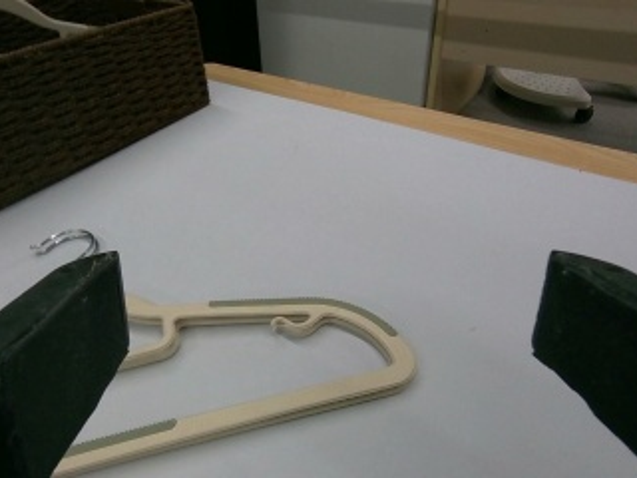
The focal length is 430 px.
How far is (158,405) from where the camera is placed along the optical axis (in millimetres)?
237

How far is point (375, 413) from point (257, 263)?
0.458ft

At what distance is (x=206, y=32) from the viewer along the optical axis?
4.517 feet

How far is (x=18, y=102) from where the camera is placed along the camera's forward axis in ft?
1.20

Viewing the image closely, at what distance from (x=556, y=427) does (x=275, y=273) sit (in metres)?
0.19

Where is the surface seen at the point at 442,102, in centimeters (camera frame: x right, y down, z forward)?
(45.9, -50.8, 164.0)

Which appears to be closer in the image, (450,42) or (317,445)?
(317,445)

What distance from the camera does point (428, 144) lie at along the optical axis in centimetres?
44.7

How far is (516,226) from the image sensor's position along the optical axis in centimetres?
34.3

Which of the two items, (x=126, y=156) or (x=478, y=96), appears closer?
(x=126, y=156)

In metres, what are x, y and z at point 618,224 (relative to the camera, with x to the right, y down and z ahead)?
(0.225, -0.011, 0.340)

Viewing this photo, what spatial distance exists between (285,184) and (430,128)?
210mm

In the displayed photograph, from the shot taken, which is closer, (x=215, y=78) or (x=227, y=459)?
(x=227, y=459)

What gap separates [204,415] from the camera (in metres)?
0.23

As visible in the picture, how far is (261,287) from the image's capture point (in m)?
0.30

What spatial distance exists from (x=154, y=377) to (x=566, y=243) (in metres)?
0.30

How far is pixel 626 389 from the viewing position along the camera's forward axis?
2.97 inches

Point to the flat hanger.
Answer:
[267,349]
